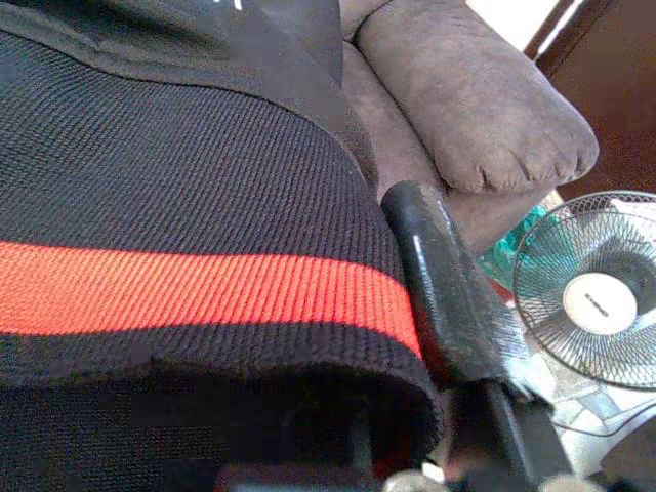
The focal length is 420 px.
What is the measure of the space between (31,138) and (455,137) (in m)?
0.67

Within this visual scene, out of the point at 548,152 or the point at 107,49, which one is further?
the point at 548,152

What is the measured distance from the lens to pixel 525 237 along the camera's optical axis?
817mm

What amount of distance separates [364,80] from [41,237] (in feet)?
2.63

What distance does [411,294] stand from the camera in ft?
0.20

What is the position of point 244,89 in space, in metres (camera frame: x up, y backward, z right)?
(0.033, -0.091, -0.018)

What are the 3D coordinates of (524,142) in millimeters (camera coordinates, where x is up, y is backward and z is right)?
(154, -652, 309)

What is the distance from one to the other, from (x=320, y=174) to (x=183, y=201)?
0.95 inches

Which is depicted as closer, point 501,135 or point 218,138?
point 218,138

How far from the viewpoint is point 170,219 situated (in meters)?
0.06

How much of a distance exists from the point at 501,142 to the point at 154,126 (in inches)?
25.99

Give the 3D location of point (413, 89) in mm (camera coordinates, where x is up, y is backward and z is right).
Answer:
(274, -754, 155)

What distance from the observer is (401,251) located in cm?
6.8

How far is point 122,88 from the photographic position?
0.279ft

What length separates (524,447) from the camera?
6.2cm

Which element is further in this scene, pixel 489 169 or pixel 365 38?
pixel 365 38

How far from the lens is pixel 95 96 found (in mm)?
81

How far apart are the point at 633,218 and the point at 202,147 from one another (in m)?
0.87

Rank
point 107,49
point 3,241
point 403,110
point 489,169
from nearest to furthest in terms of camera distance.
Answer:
point 3,241
point 107,49
point 489,169
point 403,110

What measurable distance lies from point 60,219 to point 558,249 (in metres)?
0.90

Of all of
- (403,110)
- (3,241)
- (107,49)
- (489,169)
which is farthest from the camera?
(403,110)

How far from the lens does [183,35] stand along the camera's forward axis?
0.10 meters

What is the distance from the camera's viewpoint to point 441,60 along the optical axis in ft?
2.47
